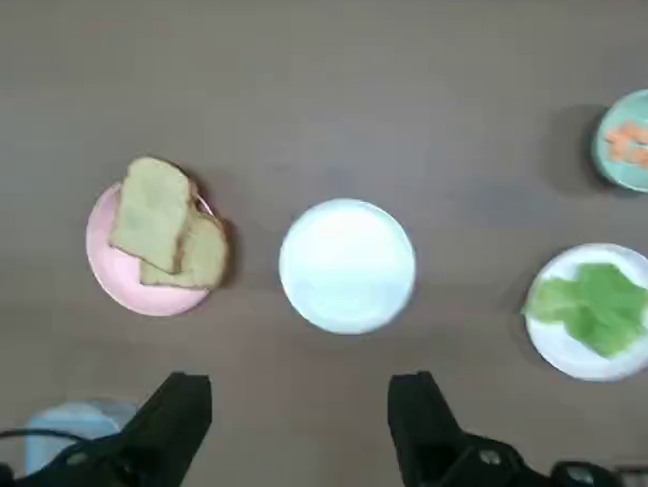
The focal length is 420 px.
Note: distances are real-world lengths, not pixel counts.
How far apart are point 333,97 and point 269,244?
224 millimetres

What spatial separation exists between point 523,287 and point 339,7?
1.511 ft

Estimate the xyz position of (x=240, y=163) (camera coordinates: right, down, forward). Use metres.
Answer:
(-0.118, -0.113, 0.597)

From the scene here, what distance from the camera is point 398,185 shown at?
0.578 m

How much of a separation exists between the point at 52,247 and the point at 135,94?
0.264 m

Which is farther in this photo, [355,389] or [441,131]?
[355,389]

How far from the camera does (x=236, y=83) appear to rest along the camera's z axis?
0.589 meters

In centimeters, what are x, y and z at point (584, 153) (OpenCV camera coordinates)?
(34.9, -12.0, 55.1)

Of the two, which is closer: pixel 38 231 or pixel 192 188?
pixel 192 188

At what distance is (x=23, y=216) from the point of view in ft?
2.083

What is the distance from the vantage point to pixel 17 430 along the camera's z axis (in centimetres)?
65.6

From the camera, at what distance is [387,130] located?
57.4 centimetres

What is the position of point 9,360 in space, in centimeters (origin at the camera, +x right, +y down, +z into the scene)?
(-49.8, 18.4, 65.7)

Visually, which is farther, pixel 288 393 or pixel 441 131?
pixel 288 393

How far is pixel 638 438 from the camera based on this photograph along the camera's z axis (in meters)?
0.573

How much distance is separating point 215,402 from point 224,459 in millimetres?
93

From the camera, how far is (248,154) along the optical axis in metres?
0.595

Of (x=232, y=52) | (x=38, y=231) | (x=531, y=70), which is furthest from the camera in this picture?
(x=38, y=231)

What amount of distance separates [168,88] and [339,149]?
260 millimetres

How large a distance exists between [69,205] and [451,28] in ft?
1.975

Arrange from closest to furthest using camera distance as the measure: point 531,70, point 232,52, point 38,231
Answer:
point 531,70
point 232,52
point 38,231

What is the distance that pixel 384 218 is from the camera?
57.1cm

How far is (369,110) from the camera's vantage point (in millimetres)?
574
